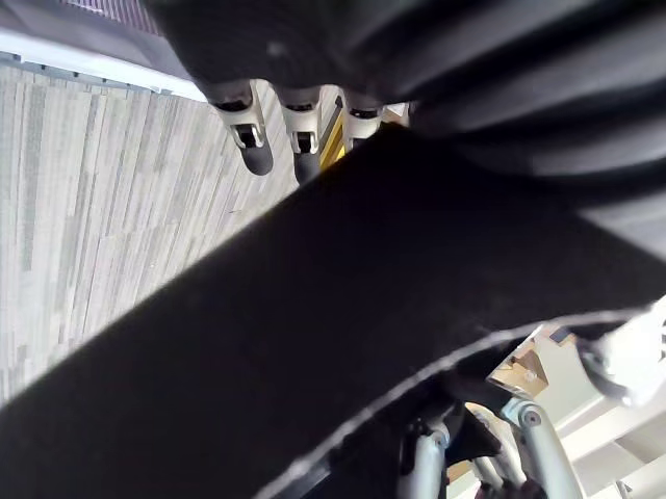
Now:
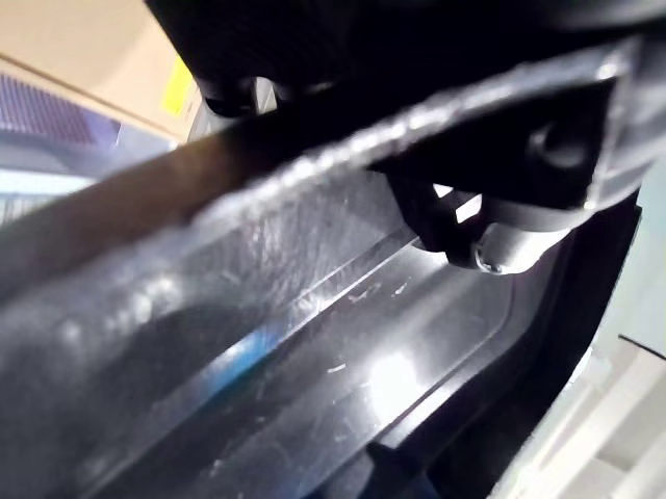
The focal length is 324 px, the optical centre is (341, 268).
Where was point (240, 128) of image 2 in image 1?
on the gripper
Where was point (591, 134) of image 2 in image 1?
on the gripper
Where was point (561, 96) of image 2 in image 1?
on the gripper
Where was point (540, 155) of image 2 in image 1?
on the gripper
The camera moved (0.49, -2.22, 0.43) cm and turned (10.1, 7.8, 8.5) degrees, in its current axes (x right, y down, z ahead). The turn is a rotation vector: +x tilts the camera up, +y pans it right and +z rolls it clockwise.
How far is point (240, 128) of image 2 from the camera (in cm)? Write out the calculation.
Match in image 1: it moves with the camera, so can't triangulate
Depth: about 7.2 cm
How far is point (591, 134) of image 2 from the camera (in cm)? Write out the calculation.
Match in image 1: it moves with the camera, so can't triangulate
Depth: about 4.9 cm
